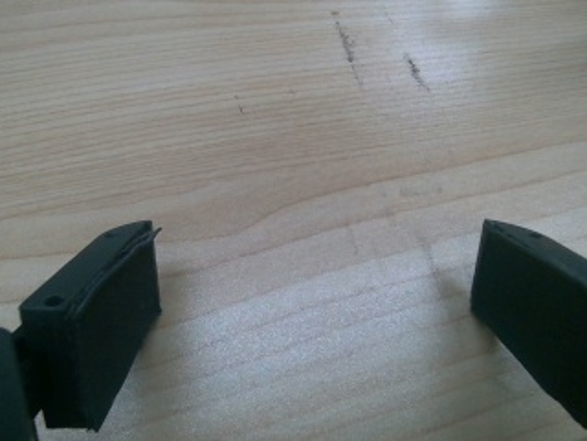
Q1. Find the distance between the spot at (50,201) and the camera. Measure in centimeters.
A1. About 11.4 cm from the camera.

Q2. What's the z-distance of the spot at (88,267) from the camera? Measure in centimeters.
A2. Roughly 6.9 cm.

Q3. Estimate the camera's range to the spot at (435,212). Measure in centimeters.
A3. It's 11.6 cm away.

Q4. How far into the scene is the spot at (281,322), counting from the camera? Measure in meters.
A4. 0.100 m, roughly.

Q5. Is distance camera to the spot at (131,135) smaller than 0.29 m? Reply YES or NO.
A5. YES

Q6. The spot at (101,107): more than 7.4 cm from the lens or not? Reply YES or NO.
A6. YES

